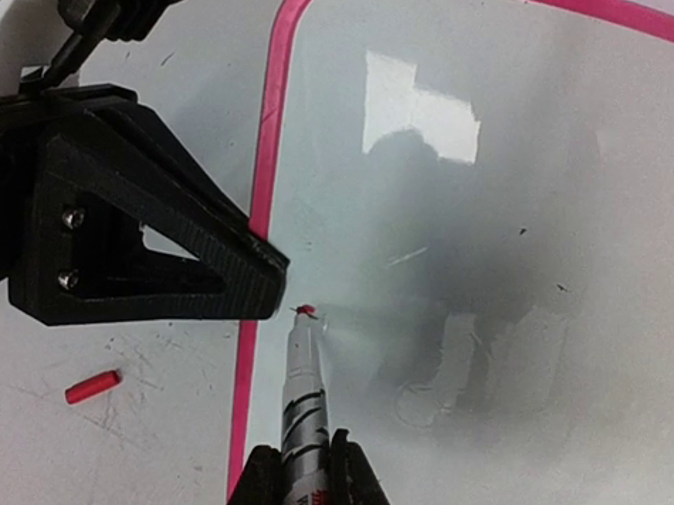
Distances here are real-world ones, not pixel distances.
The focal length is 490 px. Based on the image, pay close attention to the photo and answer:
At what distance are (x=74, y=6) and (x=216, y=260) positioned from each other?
82 millimetres

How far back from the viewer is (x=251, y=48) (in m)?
0.494

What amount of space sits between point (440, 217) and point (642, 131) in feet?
0.177

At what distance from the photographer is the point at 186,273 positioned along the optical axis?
151 mm

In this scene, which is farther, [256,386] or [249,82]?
[249,82]

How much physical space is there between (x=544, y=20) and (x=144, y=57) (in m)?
0.529

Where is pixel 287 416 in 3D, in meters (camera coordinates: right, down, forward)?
(-0.010, 0.034, 0.098)

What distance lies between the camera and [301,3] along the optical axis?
0.352 feet

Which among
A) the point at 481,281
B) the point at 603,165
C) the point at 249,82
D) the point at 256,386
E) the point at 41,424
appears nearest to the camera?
the point at 603,165

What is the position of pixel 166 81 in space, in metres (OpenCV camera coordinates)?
(-0.182, -0.183, 0.480)

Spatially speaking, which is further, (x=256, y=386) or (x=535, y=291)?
(x=256, y=386)

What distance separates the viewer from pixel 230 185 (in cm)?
39.5

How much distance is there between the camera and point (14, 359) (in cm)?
32.6

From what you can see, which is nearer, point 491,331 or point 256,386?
point 491,331

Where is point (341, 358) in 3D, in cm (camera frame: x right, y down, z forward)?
(0.1, 3.2, 14.5)

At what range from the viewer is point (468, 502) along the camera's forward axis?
0.152m

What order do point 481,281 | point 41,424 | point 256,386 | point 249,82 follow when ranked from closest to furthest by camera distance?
point 481,281 → point 256,386 → point 41,424 → point 249,82

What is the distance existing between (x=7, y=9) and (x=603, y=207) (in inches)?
6.59

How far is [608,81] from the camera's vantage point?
0.094 m

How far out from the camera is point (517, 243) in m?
0.115

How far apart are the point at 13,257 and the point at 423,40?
13.2 centimetres

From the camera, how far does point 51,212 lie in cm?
12.1

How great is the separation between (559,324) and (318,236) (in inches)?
2.71
